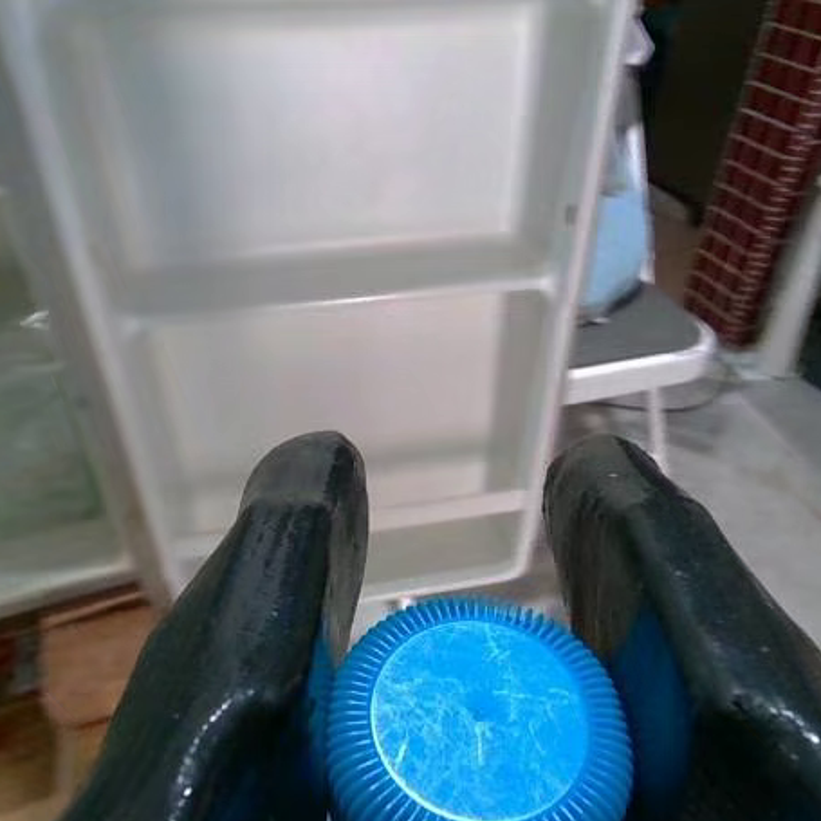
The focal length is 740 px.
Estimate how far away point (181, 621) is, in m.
0.067
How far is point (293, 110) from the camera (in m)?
0.498
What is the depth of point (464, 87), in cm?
51.9
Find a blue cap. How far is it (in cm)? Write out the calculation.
Location: (479, 711)
Edge pixels: (329, 731), (627, 731)
Size in pixels = 627 - 329 = 298 px
Physical size ≈ 2.7 cm
Depth = focal length * physical size / size in pixels = 740 * 2.7 / 298 = 6.7 cm
